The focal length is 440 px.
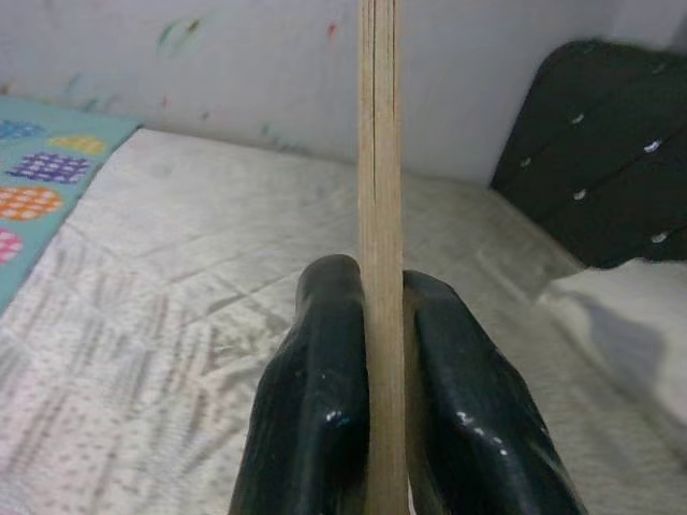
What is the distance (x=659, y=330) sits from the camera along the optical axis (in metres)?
0.726

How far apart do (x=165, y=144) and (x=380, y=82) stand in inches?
49.79

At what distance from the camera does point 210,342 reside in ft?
2.022

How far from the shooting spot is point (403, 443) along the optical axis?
7.0cm

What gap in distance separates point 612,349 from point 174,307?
0.745 meters

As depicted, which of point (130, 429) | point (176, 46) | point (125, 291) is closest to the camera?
point (130, 429)

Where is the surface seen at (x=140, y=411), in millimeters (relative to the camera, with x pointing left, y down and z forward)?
(238, 179, 497)

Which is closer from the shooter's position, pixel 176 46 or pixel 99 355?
pixel 99 355

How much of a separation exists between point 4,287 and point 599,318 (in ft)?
3.193

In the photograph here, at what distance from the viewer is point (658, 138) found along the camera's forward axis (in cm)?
103.0

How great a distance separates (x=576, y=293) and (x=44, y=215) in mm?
1019

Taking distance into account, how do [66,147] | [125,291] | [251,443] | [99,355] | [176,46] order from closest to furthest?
[251,443] < [99,355] < [125,291] < [66,147] < [176,46]

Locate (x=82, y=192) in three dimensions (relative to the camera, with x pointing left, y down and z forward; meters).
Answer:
(0.541, -0.127, 0.883)

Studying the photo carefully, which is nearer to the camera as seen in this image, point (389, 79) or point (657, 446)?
point (389, 79)

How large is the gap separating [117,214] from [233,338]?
16.15 inches

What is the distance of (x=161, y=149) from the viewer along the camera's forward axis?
3.861ft

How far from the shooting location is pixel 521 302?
0.953 meters

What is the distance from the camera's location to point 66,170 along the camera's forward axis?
938 mm

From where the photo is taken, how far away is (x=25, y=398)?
479 millimetres

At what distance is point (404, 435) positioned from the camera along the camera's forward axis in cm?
7.0

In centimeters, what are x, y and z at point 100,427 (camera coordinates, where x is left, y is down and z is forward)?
(26.8, 18.7, 47.0)

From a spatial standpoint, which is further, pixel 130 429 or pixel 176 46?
pixel 176 46

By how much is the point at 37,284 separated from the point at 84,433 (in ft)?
0.934
